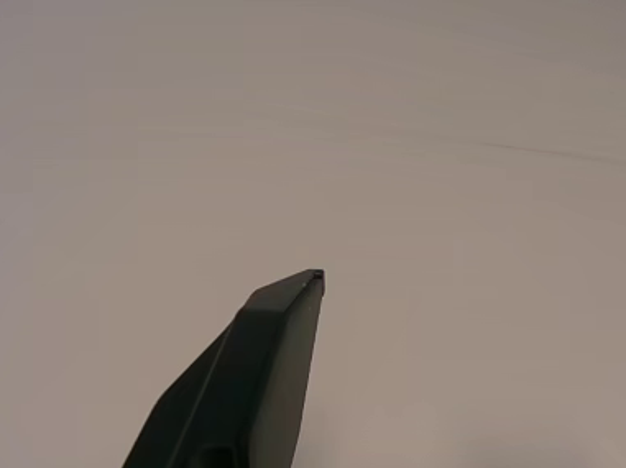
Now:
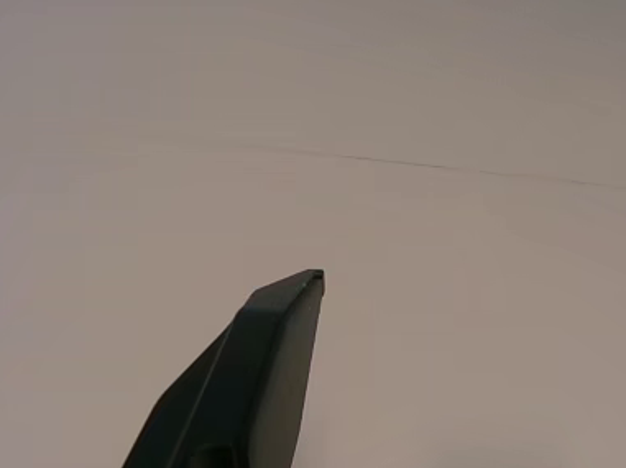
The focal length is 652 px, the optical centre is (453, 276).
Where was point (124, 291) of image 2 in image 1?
[317, 257]
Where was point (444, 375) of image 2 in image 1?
[603, 343]
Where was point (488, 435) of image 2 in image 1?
out of view
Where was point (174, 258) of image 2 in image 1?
[354, 230]
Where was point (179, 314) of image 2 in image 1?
[367, 279]
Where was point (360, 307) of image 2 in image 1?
[520, 280]
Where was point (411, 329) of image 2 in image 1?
[568, 301]
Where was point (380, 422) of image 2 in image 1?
[552, 382]
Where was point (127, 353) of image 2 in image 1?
[329, 311]
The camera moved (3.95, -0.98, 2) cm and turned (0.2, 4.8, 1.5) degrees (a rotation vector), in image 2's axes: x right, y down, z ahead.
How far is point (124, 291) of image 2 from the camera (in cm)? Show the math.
Same point in image 1: (317, 257)
Lens distortion: small
With the camera's turn undone = (317, 257) rotated by (-0.2, -4.8, -1.5) degrees = (258, 263)
Parallax in x = 258 - 124 = 134 px
Pixels from centre = 258 - 453 = -195 px
Depth = (focal length * move right - pixels from centre * move ahead) / parallax = (652 * 3.95 - (-195) * 2) / 134 = (2575.4 - (-390)) / 134 = 2965.4 / 134 = 22.1 cm
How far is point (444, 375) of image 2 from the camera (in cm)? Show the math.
Same point in image 1: (603, 343)
Lens distortion: small
With the camera's turn undone = (603, 343) rotated by (-0.2, -4.8, -1.5) degrees = (548, 341)
Parallax in x = 548 - 444 = 104 px
Pixels from centre = 548 - 453 = 95 px
Depth = (focal length * move right - pixels from centre * move ahead) / parallax = (652 * 3.95 - 95 * 2) / 104 = (2575.4 - 190) / 104 = 2385.4 / 104 = 22.9 cm
